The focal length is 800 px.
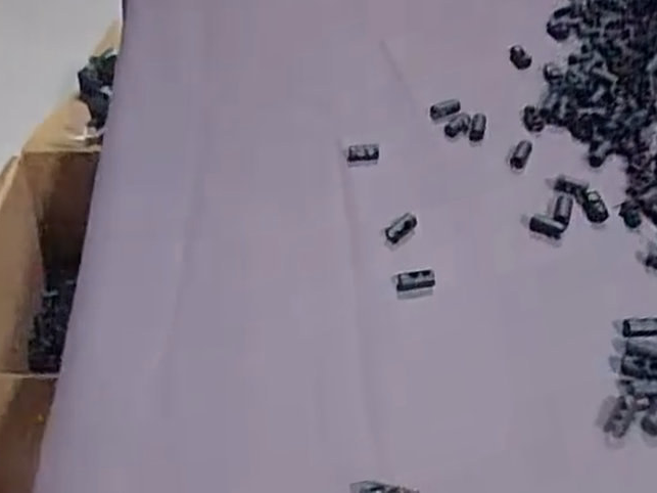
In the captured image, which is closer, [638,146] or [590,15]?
[638,146]

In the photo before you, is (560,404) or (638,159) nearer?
(638,159)

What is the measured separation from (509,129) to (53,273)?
734 millimetres

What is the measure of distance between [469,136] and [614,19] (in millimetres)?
180

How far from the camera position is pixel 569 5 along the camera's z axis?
2.018ft

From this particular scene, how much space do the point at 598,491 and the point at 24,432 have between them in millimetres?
460

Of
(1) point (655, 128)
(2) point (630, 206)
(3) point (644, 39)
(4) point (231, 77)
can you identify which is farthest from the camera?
(4) point (231, 77)

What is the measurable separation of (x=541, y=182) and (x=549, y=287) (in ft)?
0.260

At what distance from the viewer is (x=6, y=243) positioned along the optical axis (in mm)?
1034

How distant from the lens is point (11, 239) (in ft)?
3.385

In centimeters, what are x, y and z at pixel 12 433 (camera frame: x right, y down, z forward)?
(-26.3, 15.5, 67.0)

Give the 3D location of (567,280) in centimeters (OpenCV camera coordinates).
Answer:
(15.4, 2.2, 51.1)

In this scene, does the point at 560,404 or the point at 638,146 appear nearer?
the point at 638,146

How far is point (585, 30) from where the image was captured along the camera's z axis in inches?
23.03

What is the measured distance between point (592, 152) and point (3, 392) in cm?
49.0

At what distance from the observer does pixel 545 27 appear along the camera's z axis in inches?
23.55

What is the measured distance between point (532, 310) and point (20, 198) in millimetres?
718

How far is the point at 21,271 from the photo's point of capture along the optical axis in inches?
41.21

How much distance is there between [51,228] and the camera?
3.385 feet

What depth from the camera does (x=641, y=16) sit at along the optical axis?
0.578 metres

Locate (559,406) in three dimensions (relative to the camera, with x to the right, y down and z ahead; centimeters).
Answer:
(16.3, 11.3, 56.1)

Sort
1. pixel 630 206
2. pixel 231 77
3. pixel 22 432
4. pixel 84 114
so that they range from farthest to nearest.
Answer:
pixel 84 114 > pixel 231 77 > pixel 22 432 > pixel 630 206

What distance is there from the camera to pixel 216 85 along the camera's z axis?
93.7cm
